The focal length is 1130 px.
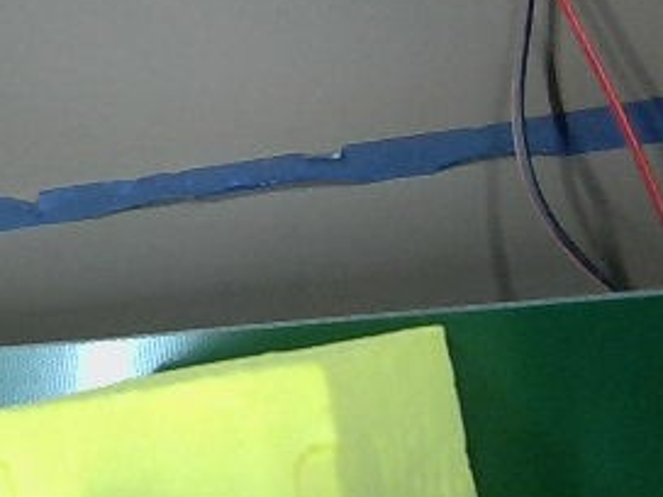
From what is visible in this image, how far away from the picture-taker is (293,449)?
0.132m

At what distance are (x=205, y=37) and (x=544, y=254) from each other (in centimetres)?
10.4

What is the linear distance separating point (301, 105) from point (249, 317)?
55 millimetres

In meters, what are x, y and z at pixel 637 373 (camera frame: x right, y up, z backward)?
(0.049, -0.020, -0.188)

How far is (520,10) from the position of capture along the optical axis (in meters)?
0.269

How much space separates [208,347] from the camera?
0.212m

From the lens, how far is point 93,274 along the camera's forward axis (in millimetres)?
302

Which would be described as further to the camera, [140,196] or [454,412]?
[140,196]

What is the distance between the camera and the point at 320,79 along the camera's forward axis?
0.285 metres

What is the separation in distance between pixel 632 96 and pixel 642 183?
0.020 m

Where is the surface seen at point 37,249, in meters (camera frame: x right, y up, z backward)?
(-0.082, 0.000, -0.308)

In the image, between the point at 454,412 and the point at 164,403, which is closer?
the point at 164,403

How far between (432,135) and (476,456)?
10.0cm

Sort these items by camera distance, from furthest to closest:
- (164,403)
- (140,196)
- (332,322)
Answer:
(140,196) → (332,322) → (164,403)

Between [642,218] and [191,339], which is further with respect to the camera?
[642,218]

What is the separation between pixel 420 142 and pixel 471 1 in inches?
1.41

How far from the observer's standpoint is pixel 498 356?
0.195 m

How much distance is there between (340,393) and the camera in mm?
135

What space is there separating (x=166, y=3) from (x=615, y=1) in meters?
0.115

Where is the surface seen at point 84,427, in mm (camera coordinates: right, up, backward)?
(-31, -23, -141)

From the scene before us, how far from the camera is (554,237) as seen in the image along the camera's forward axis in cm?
26.3

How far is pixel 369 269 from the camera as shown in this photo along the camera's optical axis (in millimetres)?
277

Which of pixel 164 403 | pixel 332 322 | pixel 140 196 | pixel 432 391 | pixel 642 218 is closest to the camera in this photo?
pixel 164 403
